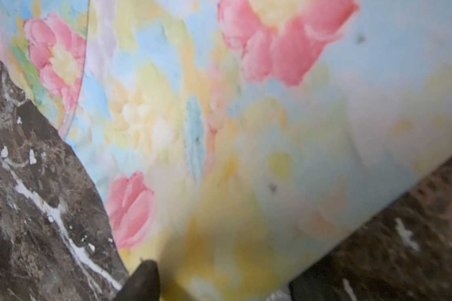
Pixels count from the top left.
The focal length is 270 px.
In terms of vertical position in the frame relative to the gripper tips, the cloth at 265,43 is further up.
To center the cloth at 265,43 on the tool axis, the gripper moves 1 cm to the right and 7 cm up.
